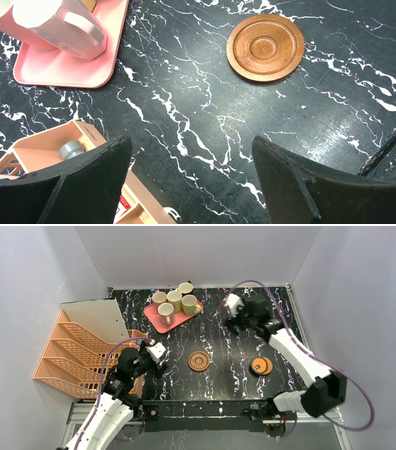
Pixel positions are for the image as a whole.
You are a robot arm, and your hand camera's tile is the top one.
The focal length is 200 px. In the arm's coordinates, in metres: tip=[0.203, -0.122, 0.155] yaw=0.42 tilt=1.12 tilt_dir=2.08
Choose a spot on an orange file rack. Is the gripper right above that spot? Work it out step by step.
Orange file rack: at (46, 149)
Going straight down, the gripper lands at: (212, 149)
Error right in the image ~ -0.244 m
Error up in the image ~ 0.001 m
Image right, in the arm's axes = (cos(yaw), sin(yaw)) = (cos(0.42), sin(0.42)) = (0.913, 0.408)
Image up, in the arm's axes = (-sin(yaw), cos(yaw)) = (-0.408, 0.913)
Move = error right * image right + error up * image up = -0.244 * (0.913, 0.408) + 0.001 * (-0.408, 0.913) = (-0.223, -0.099) m
Target = tip + move = (0.203, -0.122) + (-0.223, -0.099) = (-0.020, -0.221) m
Distance to move = sqrt((-0.223)**2 + (-0.099)**2) = 0.244 m
Lined up (within 0.02 m)? 0.244 >= 0.02, so no
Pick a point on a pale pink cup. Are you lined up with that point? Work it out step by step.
Pale pink cup: at (61, 25)
Going straight down, the gripper lands at: (212, 149)
Error right in the image ~ -0.190 m
Error up in the image ~ 0.160 m
Image right, in the arm's axes = (cos(yaw), sin(yaw)) = (cos(0.42), sin(0.42)) = (0.913, 0.408)
Image up, in the arm's axes = (-sin(yaw), cos(yaw)) = (-0.408, 0.913)
Move = error right * image right + error up * image up = -0.190 * (0.913, 0.408) + 0.160 * (-0.408, 0.913) = (-0.239, 0.069) m
Target = tip + move = (0.203, -0.122) + (-0.239, 0.069) = (-0.036, -0.053) m
Distance to move = sqrt((-0.239)**2 + 0.069**2) = 0.249 m
Lined up (within 0.02 m)? 0.249 >= 0.02, so no
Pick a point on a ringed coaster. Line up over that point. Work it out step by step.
Ringed coaster: at (265, 46)
Going straight down, the gripper lands at: (212, 149)
Error right in the image ~ 0.083 m
Error up in the image ~ 0.148 m
Image right, in the arm's axes = (cos(yaw), sin(yaw)) = (cos(0.42), sin(0.42)) = (0.913, 0.408)
Image up, in the arm's axes = (-sin(yaw), cos(yaw)) = (-0.408, 0.913)
Move = error right * image right + error up * image up = 0.083 * (0.913, 0.408) + 0.148 * (-0.408, 0.913) = (0.015, 0.169) m
Target = tip + move = (0.203, -0.122) + (0.015, 0.169) = (0.218, 0.047) m
Distance to move = sqrt(0.015**2 + 0.169**2) = 0.170 m
Lined up before the move (within 0.02 m)? 0.170 >= 0.02, so no
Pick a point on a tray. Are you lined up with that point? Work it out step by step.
Tray: at (61, 75)
Going straight down, the gripper lands at: (212, 149)
Error right in the image ~ -0.283 m
Error up in the image ~ 0.142 m
Image right, in the arm's axes = (cos(yaw), sin(yaw)) = (cos(0.42), sin(0.42)) = (0.913, 0.408)
Image up, in the arm's axes = (-sin(yaw), cos(yaw)) = (-0.408, 0.913)
Move = error right * image right + error up * image up = -0.283 * (0.913, 0.408) + 0.142 * (-0.408, 0.913) = (-0.316, 0.014) m
Target = tip + move = (0.203, -0.122) + (-0.316, 0.014) = (-0.113, -0.108) m
Distance to move = sqrt((-0.316)**2 + 0.014**2) = 0.316 m
Lined up (within 0.02 m)? 0.316 >= 0.02, so no
